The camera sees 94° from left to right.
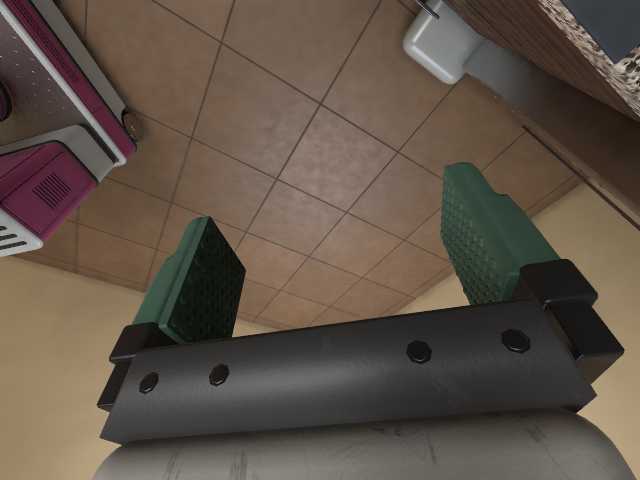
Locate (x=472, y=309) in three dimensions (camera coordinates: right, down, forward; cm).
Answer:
(3.2, 1.5, 6.2)

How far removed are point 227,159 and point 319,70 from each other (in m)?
0.575

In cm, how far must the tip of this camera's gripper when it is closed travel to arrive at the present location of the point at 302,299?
214.1

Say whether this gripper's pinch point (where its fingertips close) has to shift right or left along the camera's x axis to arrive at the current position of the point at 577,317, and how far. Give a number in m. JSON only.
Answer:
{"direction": "right", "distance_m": 0.050}

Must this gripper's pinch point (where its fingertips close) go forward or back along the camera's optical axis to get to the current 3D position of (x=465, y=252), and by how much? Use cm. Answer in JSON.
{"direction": "back", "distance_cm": 3.0}

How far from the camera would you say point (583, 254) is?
1.390m

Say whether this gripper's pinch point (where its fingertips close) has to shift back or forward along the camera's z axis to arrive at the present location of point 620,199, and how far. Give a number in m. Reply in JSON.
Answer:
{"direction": "forward", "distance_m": 0.372}

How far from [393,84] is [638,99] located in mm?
970

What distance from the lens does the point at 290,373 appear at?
0.204 feet

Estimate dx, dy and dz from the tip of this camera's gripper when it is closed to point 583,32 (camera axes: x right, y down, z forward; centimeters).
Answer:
(24.3, -18.8, 14.8)

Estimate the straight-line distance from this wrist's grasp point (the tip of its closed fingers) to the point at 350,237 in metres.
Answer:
1.647

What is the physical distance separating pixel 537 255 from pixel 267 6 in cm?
124.0

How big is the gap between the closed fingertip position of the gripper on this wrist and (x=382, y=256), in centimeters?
180.5

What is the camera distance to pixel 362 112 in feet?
4.109

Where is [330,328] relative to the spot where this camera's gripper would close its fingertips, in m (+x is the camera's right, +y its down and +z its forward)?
(-0.002, 0.026, -0.064)

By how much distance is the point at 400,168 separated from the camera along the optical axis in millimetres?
1443

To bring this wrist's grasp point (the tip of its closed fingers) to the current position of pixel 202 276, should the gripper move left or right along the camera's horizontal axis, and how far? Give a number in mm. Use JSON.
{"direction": "left", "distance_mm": 49}

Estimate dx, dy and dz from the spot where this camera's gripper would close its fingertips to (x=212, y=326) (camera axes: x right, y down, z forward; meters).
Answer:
(-0.045, 0.039, -0.018)

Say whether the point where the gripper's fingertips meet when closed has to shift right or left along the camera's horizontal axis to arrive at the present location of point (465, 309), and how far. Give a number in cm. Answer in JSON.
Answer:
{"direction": "right", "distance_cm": 2.6}

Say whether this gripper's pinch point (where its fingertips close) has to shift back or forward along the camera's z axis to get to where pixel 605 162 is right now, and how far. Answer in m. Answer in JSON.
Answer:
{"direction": "forward", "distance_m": 0.408}
